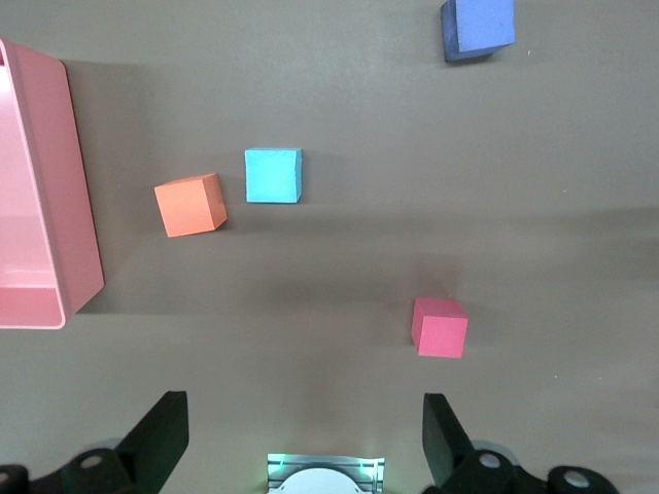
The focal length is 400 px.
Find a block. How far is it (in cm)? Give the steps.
Pixel: (191, 203)
Opposite edges: (160, 212), (223, 199)
Size in the image = √((223 − 160)² + (212 − 199)²) = 64 px
Physical size ≈ 7.9 cm
Depth = focal length × physical size ÷ size in the image = 400 × 7.9 ÷ 64 = 49.4 cm
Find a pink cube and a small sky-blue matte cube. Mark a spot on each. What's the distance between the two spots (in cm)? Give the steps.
Pink cube: pixel (440, 319), depth ≈ 51.4 cm
Small sky-blue matte cube: pixel (477, 26), depth ≈ 41.1 cm
Difference in the image plane ≈ 32.2 cm
Depth difference = 51.4 − 41.1 = 10.3 cm
Distance = √(difference in the image plane² + depth difference²) = √(32.2² + 10.3²) = 33.8 cm
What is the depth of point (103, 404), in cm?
63.4
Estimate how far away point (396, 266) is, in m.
0.556
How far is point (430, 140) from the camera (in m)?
0.504
